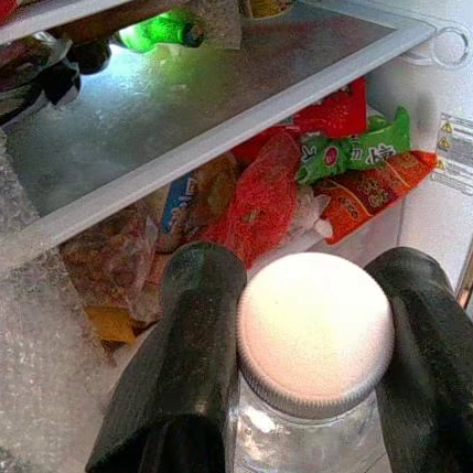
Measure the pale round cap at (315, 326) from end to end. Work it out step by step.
Physical span ≈ 2.9 cm
Edges: (315, 253), (315, 418)
Span in pixels = 418 - 253 = 165 px
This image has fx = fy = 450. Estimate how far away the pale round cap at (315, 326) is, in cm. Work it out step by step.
Distance = focal length * physical span / span in pixels = 450 * 2.9 / 165 = 7.9 cm
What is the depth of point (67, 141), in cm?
49.1
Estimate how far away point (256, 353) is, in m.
0.074
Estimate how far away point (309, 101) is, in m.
0.486
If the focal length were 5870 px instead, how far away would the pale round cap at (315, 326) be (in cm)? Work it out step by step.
Distance = focal length * physical span / span in pixels = 5870 * 2.9 / 165 = 103.2 cm
